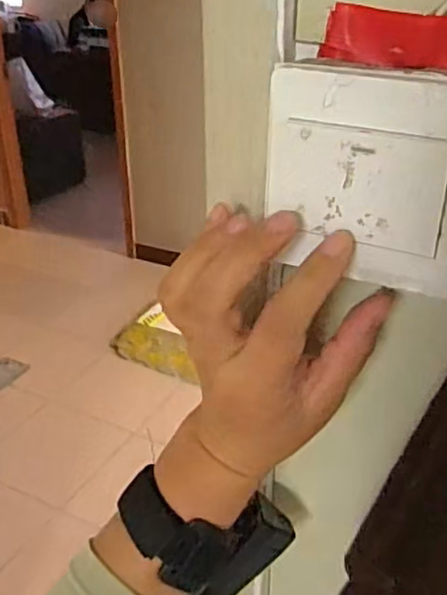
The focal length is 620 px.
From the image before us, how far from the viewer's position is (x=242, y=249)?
0.803 ft

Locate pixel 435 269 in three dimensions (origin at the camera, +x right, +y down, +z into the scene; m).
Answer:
(0.086, -0.011, 0.248)

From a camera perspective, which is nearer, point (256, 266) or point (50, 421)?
point (256, 266)

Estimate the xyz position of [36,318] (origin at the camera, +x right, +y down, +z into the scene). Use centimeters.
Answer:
(-81.4, 9.0, 276.1)

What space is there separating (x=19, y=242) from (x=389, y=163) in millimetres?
2749

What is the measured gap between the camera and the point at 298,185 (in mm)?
258

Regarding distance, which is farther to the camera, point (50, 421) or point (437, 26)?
point (50, 421)

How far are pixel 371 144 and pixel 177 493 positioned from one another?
0.20 m

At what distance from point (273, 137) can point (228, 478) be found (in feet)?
0.56

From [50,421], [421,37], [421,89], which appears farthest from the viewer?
[50,421]

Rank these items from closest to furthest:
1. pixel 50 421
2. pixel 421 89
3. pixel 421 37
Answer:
pixel 421 89 → pixel 421 37 → pixel 50 421

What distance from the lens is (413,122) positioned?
22.6 cm

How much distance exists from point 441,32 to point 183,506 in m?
0.25

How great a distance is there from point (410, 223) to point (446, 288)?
32 mm

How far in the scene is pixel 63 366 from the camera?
272.8 cm

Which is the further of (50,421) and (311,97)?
(50,421)

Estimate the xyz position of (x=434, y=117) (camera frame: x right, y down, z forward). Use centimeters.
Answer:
(7.7, -6.6, 22.3)

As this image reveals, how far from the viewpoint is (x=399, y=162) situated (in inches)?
9.14

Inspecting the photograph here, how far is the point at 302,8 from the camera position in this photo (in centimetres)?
26.5

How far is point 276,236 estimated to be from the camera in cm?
24.7

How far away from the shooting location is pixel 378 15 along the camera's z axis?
24.8cm

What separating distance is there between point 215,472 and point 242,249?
0.13 metres

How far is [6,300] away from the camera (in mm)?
2744
